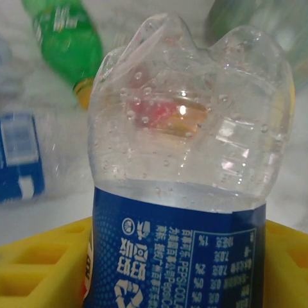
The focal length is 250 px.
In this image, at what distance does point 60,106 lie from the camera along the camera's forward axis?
261 mm

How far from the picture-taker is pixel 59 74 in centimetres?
25.3

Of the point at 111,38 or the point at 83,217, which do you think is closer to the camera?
the point at 83,217

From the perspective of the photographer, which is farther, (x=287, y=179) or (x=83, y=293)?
(x=287, y=179)

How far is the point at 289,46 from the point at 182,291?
355 mm

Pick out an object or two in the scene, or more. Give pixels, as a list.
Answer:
- clear bottle [186, 123]

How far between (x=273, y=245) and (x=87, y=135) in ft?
0.71

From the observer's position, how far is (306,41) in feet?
0.98

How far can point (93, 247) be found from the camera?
69 millimetres

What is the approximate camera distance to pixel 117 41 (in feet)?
1.09

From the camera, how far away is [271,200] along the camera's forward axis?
0.986ft

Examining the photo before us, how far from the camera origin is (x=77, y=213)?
0.22 metres

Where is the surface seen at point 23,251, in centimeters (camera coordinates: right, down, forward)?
(-3.6, 2.7, 7.2)

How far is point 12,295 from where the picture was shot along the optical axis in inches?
2.55

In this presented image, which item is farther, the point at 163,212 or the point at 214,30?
the point at 214,30

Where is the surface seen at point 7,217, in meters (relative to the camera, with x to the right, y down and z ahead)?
(-0.114, 0.050, 0.203)

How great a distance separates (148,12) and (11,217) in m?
0.34

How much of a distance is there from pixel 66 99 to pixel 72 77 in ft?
0.10
